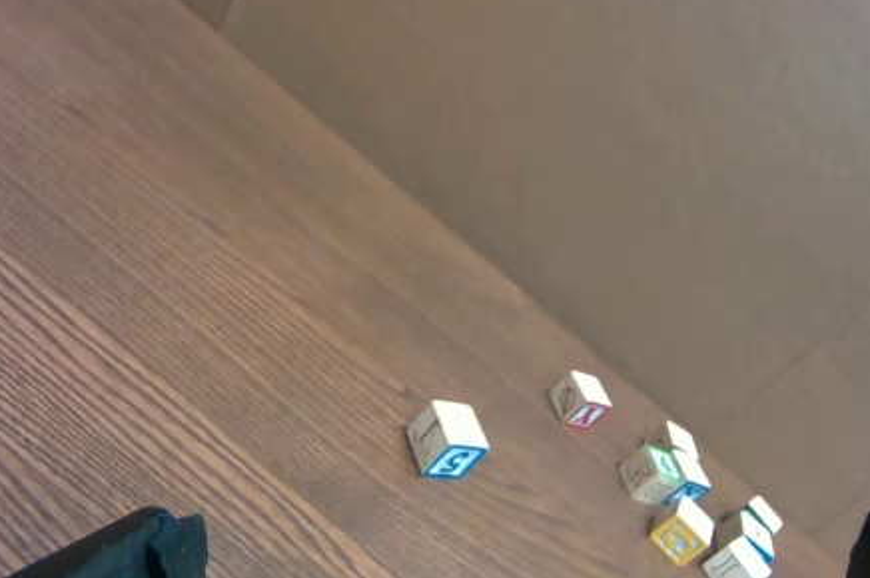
Question: Keeping the cream cube at (x=445, y=433) where it is, which way must the smooth butterfly cube at (x=685, y=525) be moved to reach it, right or left?
Answer: left

Question: Is the smooth butterfly cube at (x=685, y=525) narrow enough for the jaws at an opening of 7 cm?
Answer: Yes.

Question: Is the cream cube at (x=445, y=433) too wide to fit between gripper fingers opened all the way to 2.7 cm?
Answer: Yes.

Question: In the image, should the cream cube at (x=445, y=433) move up or down to reach the smooth butterfly cube at (x=685, y=525)?
Answer: down

